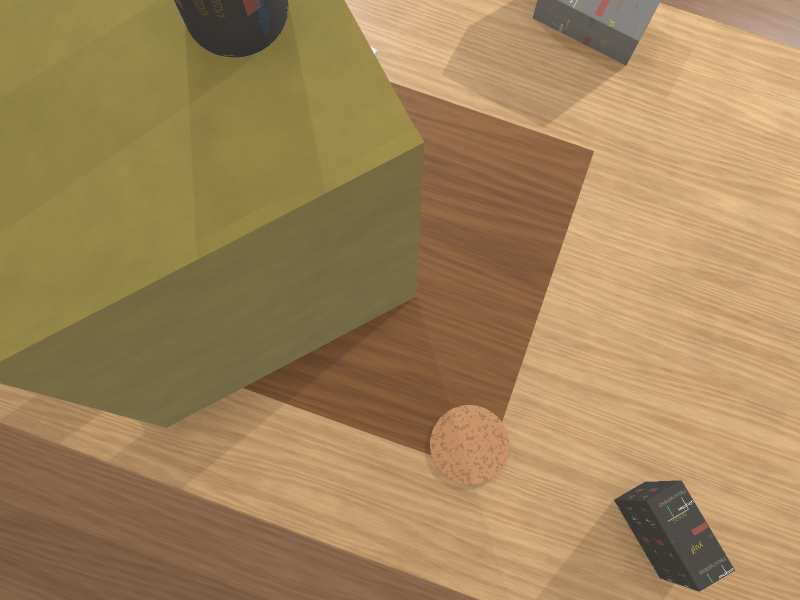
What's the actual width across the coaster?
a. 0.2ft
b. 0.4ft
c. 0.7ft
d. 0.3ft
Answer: d.
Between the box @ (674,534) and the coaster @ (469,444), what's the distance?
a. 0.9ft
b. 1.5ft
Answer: a.
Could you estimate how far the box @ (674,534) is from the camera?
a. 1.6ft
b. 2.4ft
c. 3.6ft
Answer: c.
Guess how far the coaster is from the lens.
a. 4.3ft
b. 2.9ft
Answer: a.
